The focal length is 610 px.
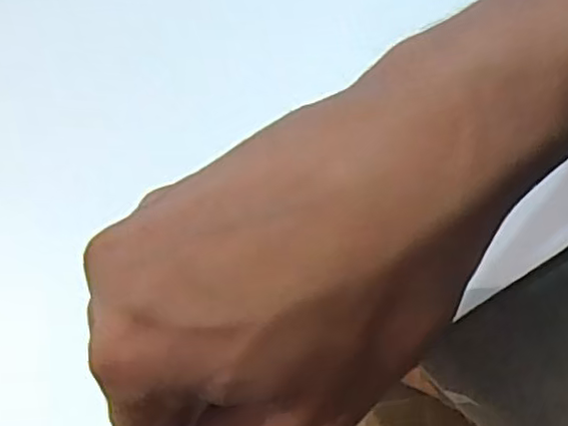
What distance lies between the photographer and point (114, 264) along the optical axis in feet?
0.562

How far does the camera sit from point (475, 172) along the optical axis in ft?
0.463

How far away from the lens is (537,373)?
309mm

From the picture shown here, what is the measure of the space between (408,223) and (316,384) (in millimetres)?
47

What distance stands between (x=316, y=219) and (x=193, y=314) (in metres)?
0.037

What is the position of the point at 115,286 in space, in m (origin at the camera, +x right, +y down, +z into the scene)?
(-0.039, 0.019, 0.167)

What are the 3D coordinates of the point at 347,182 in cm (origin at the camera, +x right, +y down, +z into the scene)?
(1.6, -0.7, 14.7)

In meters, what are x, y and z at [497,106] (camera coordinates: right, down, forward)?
(0.051, -0.026, 0.142)

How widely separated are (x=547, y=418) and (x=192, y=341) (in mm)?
241

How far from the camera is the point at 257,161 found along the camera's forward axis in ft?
0.542

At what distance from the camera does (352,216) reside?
0.145 meters

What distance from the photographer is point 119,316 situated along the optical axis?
0.162 meters

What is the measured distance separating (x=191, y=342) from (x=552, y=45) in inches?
4.52

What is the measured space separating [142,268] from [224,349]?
3.1 cm

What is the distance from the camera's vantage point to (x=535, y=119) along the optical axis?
0.469 ft

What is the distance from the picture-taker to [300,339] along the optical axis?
148 mm

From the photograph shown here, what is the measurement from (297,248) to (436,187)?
1.40 inches

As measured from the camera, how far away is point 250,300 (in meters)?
0.150
